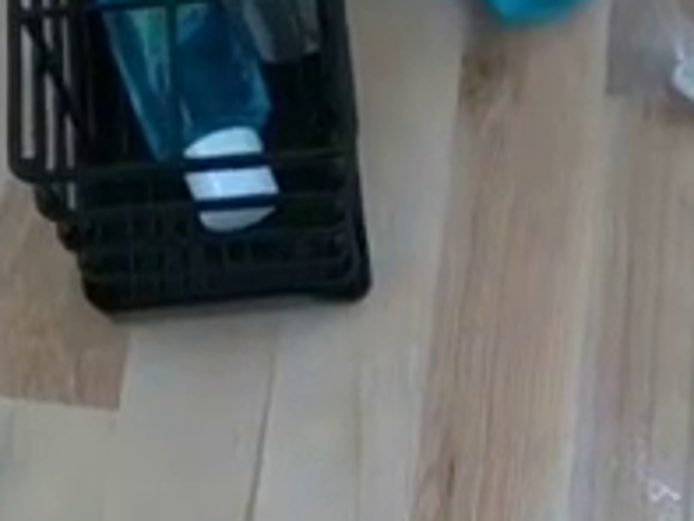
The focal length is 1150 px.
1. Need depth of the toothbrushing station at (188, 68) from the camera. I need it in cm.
32.4 centimetres
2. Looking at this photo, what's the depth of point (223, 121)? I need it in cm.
31.9 centimetres
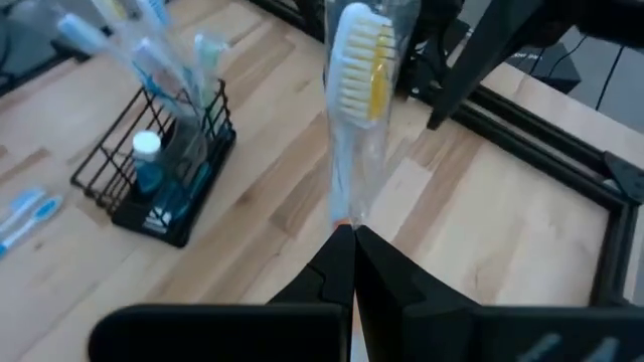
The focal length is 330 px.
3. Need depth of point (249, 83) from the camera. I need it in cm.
46.6 centimetres
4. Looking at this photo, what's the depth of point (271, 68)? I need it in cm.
48.5 centimetres
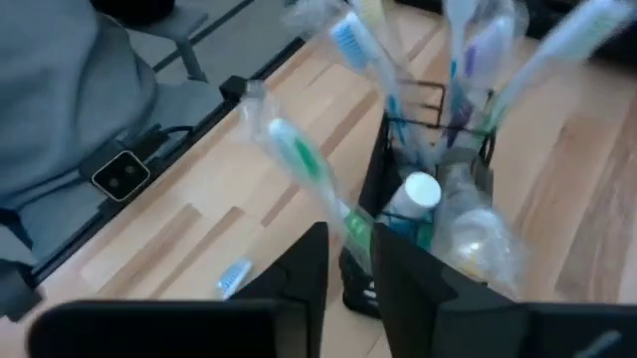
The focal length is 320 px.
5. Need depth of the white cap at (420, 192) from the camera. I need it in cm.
18.8 centimetres
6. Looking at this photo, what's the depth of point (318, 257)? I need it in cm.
7.8 centimetres
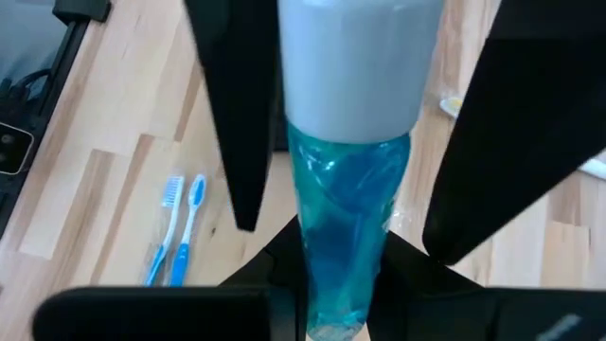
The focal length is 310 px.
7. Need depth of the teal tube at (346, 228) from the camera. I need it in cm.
6.0 centimetres
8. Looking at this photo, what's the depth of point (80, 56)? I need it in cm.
32.5 centimetres
